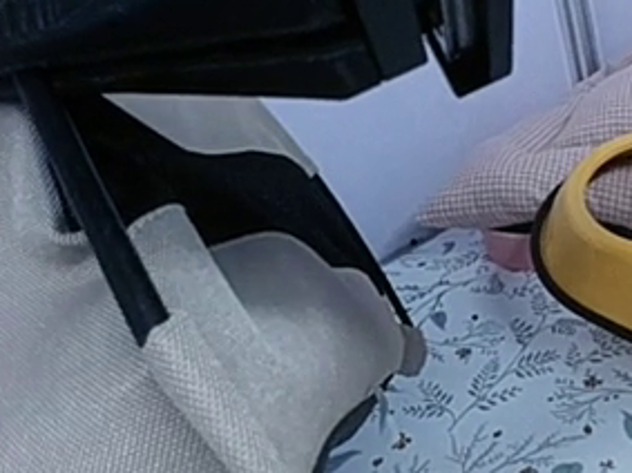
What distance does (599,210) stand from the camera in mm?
595

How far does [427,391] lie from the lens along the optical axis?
0.563m

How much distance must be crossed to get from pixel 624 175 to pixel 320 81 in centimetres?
52.9

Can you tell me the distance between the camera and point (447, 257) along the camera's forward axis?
0.745 metres

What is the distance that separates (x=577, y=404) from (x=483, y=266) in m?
0.233

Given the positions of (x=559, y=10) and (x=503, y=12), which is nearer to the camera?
(x=503, y=12)

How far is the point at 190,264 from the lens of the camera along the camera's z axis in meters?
0.116

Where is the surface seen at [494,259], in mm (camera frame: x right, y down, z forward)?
(168, 24, 705)

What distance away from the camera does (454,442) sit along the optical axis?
502mm

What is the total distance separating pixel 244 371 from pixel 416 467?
408 millimetres

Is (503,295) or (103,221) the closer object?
(103,221)

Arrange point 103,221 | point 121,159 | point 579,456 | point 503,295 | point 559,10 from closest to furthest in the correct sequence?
1. point 103,221
2. point 121,159
3. point 579,456
4. point 503,295
5. point 559,10

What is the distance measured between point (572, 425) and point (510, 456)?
0.048 m

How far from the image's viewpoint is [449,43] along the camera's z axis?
143mm

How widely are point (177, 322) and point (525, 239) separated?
23.48 inches

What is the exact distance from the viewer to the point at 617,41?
86.4 cm

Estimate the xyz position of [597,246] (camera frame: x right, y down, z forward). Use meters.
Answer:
(0.195, 0.010, 0.506)

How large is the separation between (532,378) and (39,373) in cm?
47.5

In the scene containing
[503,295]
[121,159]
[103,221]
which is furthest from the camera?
[503,295]

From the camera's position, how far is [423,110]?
79.7cm

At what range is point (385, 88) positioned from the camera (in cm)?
76.6

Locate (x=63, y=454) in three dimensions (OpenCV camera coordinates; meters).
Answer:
(-0.037, 0.034, 0.108)
